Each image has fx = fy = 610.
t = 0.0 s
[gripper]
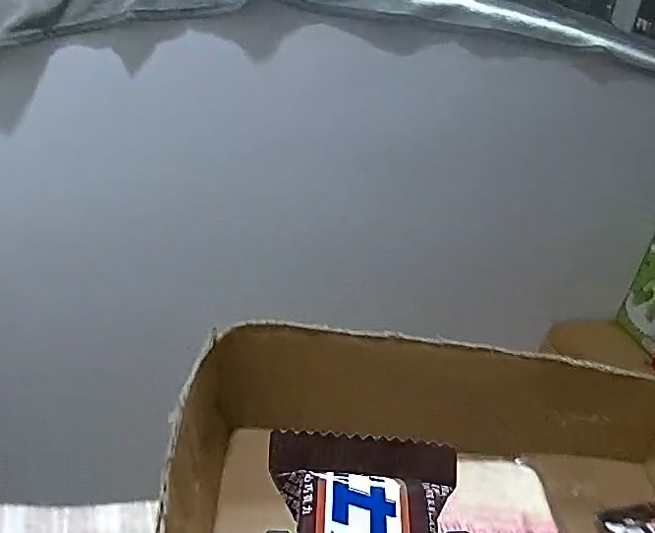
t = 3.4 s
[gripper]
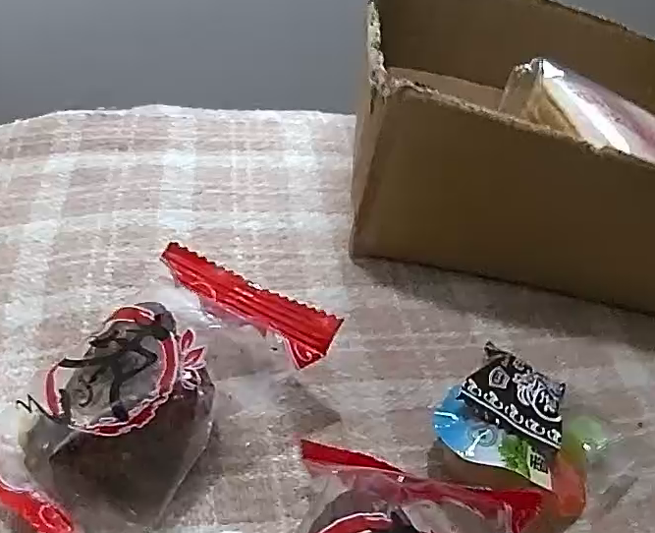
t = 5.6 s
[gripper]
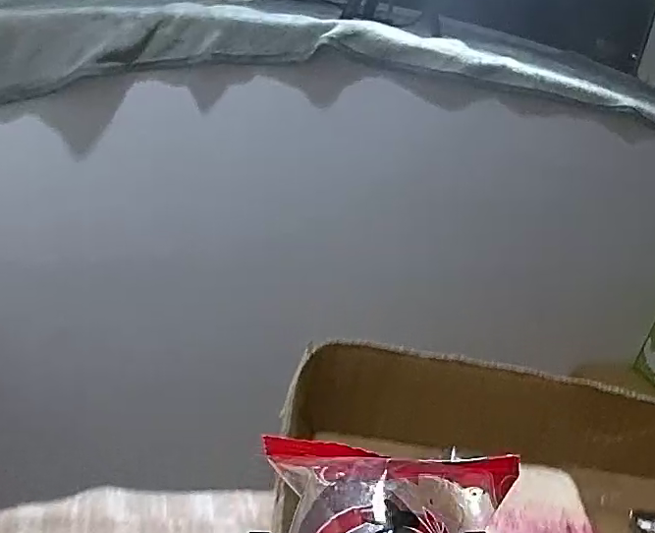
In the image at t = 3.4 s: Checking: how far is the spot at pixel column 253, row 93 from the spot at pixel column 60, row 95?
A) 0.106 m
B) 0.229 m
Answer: B
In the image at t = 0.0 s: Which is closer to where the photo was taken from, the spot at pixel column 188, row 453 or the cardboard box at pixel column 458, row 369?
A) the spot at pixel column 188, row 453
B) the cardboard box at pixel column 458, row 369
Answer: A
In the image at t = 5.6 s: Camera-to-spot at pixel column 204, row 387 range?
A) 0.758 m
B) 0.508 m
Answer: A
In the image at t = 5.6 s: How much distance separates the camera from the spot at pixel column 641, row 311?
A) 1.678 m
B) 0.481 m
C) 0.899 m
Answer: C
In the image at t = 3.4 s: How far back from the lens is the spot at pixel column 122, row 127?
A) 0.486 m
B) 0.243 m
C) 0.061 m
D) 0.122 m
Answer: B
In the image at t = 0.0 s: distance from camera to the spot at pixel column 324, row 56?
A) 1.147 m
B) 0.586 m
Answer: B
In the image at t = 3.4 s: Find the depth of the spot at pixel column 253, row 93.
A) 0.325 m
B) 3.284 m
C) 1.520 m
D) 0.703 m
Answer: D
